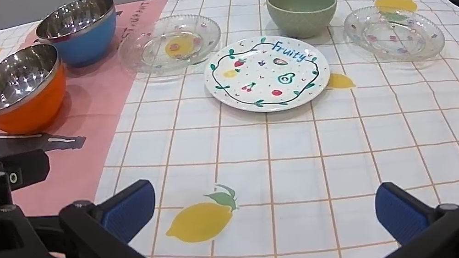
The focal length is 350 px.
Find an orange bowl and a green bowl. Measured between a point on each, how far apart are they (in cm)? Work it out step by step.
Orange bowl: pixel (8, 92), depth: about 34.8 cm
Green bowl: pixel (293, 1), depth: about 48.9 cm
Offset in the image plane: about 39.3 cm
Depth offset = 48.9 - 34.8 = 14.1 cm
Total distance = sqrt(offset in the image plane^2 + depth offset^2) = sqrt(39.3^2 + 14.1^2) = 41.8 cm
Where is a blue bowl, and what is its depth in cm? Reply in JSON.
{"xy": [82, 36], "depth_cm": 40.1}
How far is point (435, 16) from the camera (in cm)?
51.5
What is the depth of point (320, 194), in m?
0.285
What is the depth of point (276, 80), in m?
0.394
